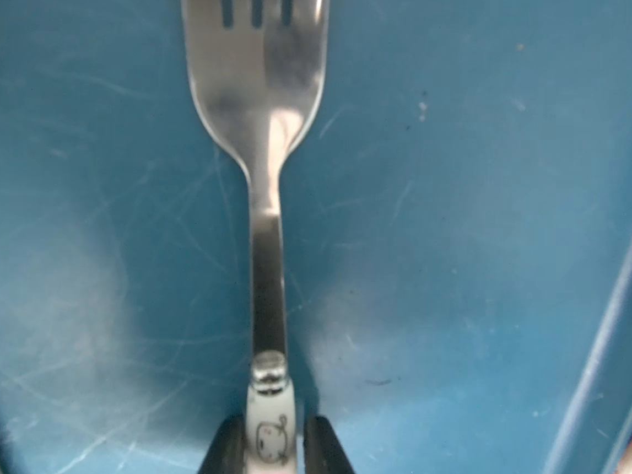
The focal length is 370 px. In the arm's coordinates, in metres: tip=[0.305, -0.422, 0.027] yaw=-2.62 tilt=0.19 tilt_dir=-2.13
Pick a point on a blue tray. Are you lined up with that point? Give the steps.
Blue tray: at (562, 38)
Spot straight below the gripper: (273, 431)
Offset right in the image ≈ 0.058 m
Offset up in the image ≈ 0.085 m
Image right, in the arm's axes = (cos(yaw), sin(yaw)) = (cos(-2.62), sin(-2.62)) = (-0.867, -0.498)
Image up, in the arm's axes = (-sin(yaw), cos(yaw)) = (0.498, -0.867)
Move = offset right · image right + offset up · image up = 0.058 · (-0.867, -0.498) + 0.085 · (0.498, -0.867) = (-0.008, -0.103) m
Target = tip + move = (0.305, -0.422) + (-0.008, -0.103) = (0.297, -0.525) m
Length of the move = √((-0.008)² + (-0.103)²) = 0.103 m
Lined up (within 0.02 m)? 0.103 ≥ 0.02, so no
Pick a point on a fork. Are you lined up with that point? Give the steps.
Fork: at (257, 68)
Spot straight below the gripper: (273, 431)
Offset right in the image ≈ -0.002 m
Offset up in the image ≈ 0.081 m
Image right, in the arm's axes = (cos(yaw), sin(yaw)) = (cos(-2.62), sin(-2.62)) = (-0.867, -0.498)
Image up, in the arm's axes = (-sin(yaw), cos(yaw)) = (0.498, -0.867)
Move = offset right · image right + offset up · image up = -0.002 · (-0.867, -0.498) + 0.081 · (0.498, -0.867) = (0.042, -0.069) m
Target = tip + move = (0.305, -0.422) + (0.042, -0.069) = (0.347, -0.491) m
Length of the move = √(0.042² + (-0.069)²) = 0.081 m
Lined up (within 0.02 m)? 0.081 ≥ 0.02, so no
